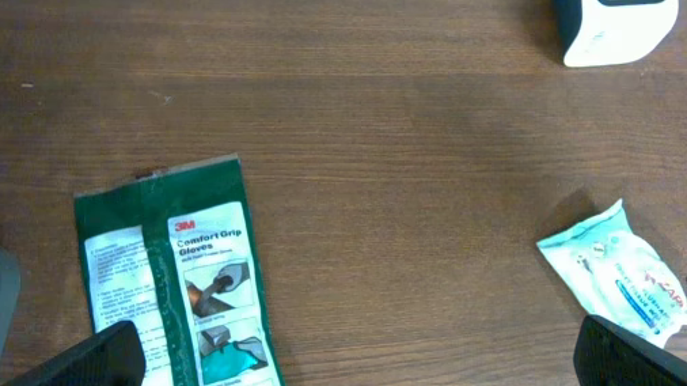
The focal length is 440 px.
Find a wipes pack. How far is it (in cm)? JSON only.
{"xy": [619, 277], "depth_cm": 35.4}
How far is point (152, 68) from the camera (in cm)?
40.9
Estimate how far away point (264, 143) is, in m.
0.396
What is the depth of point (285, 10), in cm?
43.4
